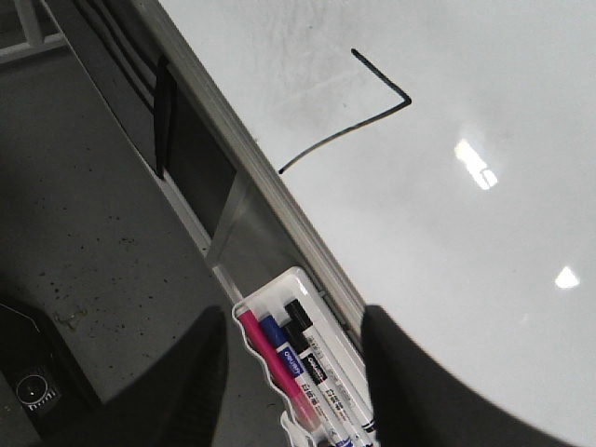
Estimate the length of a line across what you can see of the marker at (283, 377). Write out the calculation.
Physical span ≈ 13.5 cm
Endpoints: (240, 307), (315, 429)
Apparent span = √((315 - 240)² + (429 - 307)²) = 143 px
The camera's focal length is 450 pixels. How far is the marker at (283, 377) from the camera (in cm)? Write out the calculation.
Distance from the camera = focal length · physical span / apparent span = 450 · 13.5 / 143 = 42.5 cm
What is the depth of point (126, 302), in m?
1.062
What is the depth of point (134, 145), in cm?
73.4
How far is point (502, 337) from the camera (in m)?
0.279
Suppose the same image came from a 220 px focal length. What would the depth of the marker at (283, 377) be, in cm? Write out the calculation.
Distance from the camera = focal length · physical span / apparent span = 220 · 13.5 / 143 = 20.8 cm
